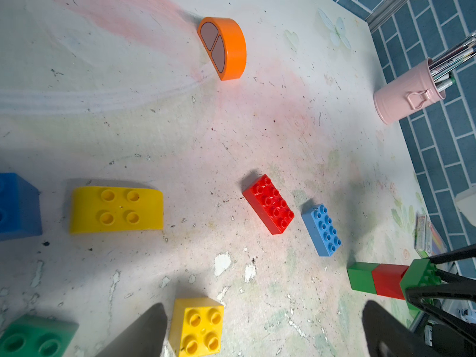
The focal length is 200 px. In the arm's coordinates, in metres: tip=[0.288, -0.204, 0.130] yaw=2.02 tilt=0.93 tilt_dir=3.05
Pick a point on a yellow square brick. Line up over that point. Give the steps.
Yellow square brick: at (196, 326)
Going straight down, the gripper lands at: (191, 280)
Error right in the picture ~ -0.005 m, after correcting for the viewing angle (in raw pixels, the point is right of the landing spot)
Error up in the picture ~ -0.026 m
Picture right, in the arm's axes = (cos(yaw), sin(yaw)) = (cos(2.02), sin(2.02)) = (-0.434, 0.901)
Picture up, in the arm's axes = (-sin(yaw), cos(yaw)) = (-0.901, -0.434)
Move = error right * picture right + error up * picture up = -0.005 * (-0.434, 0.901) + (-0.026) * (-0.901, -0.434) = (0.026, 0.007) m
Goal = tip + move = (0.288, -0.204) + (0.026, 0.007) = (0.314, -0.197) m
Distance to move = sqrt(0.026**2 + 0.007**2) = 0.027 m
Lined up to begin with (within 0.02 m)? 0.027 >= 0.02, so no
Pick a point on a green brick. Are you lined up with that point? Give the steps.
Green brick: at (31, 337)
Going straight down, the gripper lands at: (191, 280)
Error right in the picture ~ -0.096 m
Error up in the picture ~ -0.022 m
Picture right, in the arm's axes = (cos(yaw), sin(yaw)) = (cos(2.02), sin(2.02)) = (-0.434, 0.901)
Picture up, in the arm's axes = (-sin(yaw), cos(yaw)) = (-0.901, -0.434)
Move = error right * picture right + error up * picture up = -0.096 * (-0.434, 0.901) + (-0.022) * (-0.901, -0.434) = (0.061, -0.077) m
Goal = tip + move = (0.288, -0.204) + (0.061, -0.077) = (0.349, -0.281) m
Distance to move = sqrt(0.061**2 + (-0.077)**2) = 0.098 m
Lined up (within 0.02 m)? 0.098 >= 0.02, so no
